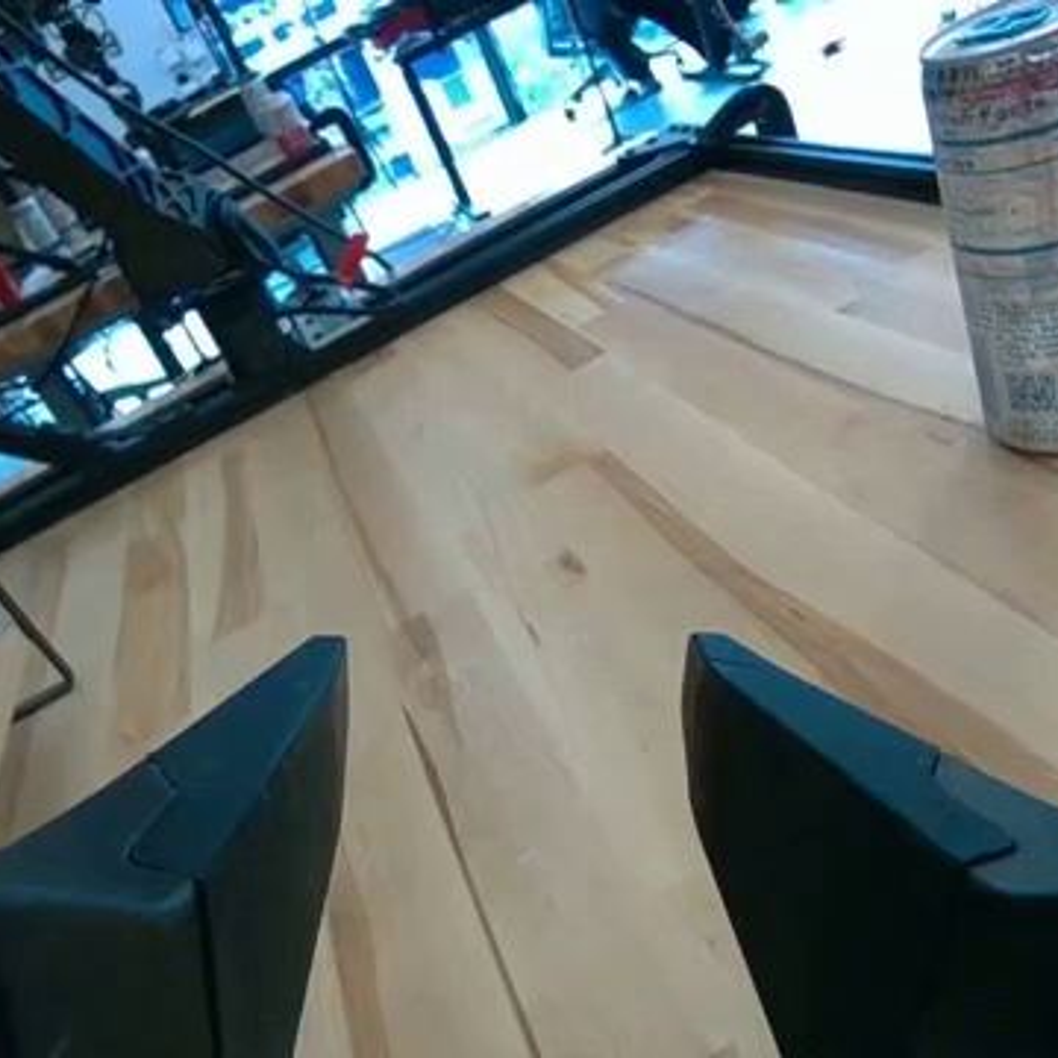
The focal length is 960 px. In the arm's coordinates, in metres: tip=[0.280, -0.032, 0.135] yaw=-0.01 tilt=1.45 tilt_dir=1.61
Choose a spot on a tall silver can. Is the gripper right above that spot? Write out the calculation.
Tall silver can: pixel (1041, 221)
Spot straight below the gripper: below the image
Offset right in the image: about 0.153 m
Offset up in the image: about 0.198 m
Image right, in the arm's axes = (cos(yaw), sin(yaw)) = (cos(-0.01), sin(-0.01)) = (1.000, -0.010)
Image up, in the arm's axes = (-sin(yaw), cos(yaw)) = (0.010, 1.000)
Move = offset right * image right + offset up * image up = 0.153 * (1.000, -0.010) + 0.198 * (0.010, 1.000) = (0.155, 0.196) m
Target = tip + move = (0.280, -0.032) + (0.155, 0.196) = (0.435, 0.164) m
Length of the move = sqrt(0.155^2 + 0.196^2) = 0.250 m
Lined up (within 0.02 m)? 0.250 >= 0.02, so no
